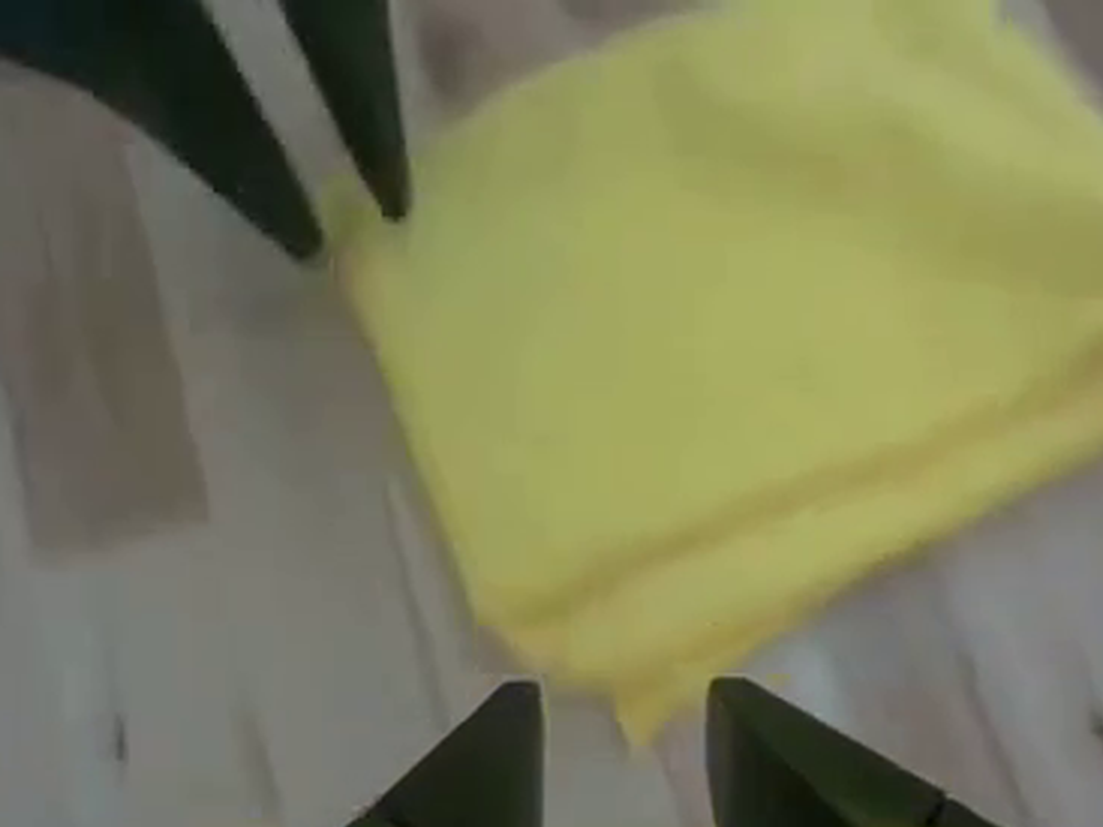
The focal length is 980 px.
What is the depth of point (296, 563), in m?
0.25
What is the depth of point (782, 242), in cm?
26.4
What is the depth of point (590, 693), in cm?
23.6
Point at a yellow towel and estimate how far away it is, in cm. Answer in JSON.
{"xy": [767, 335], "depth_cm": 25.7}
